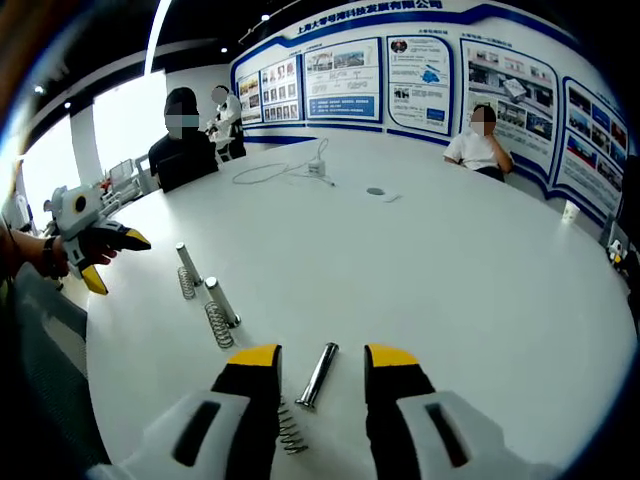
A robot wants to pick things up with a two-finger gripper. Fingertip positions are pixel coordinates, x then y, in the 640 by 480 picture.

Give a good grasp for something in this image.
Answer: [[177, 265], [198, 255]]

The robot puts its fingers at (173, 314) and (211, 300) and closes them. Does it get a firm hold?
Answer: No

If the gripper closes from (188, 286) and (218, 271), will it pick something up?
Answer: No

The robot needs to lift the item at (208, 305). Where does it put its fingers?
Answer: [[202, 313], [241, 292]]

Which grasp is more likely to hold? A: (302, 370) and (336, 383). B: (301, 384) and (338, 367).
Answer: A

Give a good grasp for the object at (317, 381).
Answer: [[300, 369], [340, 382]]

